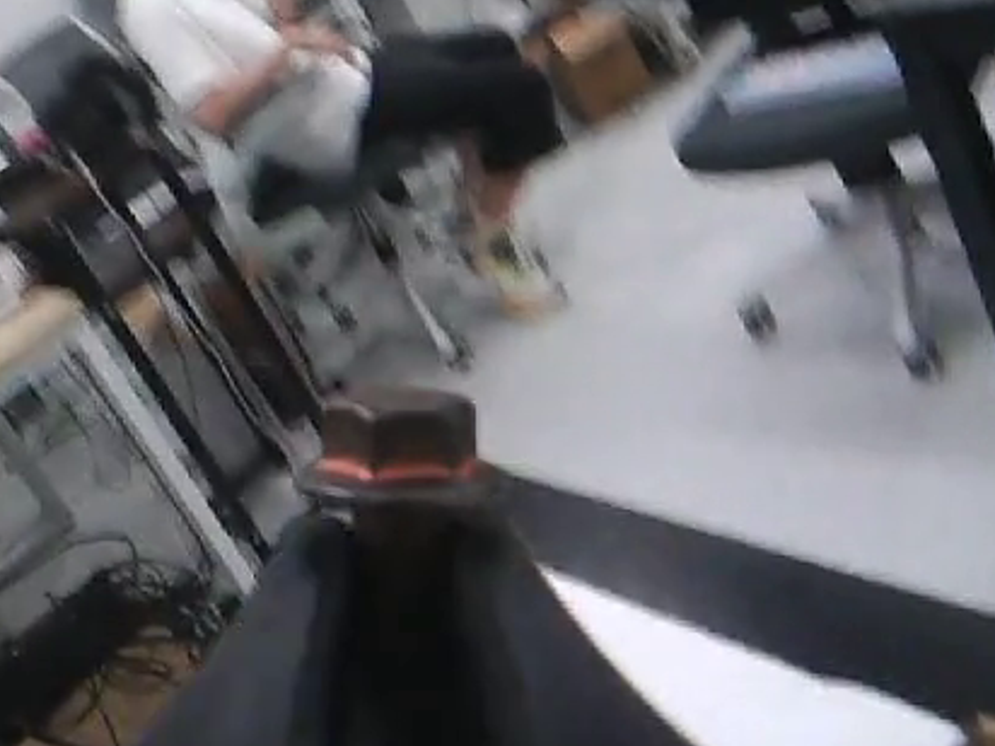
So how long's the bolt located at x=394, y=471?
1.5 cm.
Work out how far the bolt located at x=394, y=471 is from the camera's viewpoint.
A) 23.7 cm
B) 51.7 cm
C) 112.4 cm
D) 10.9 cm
D
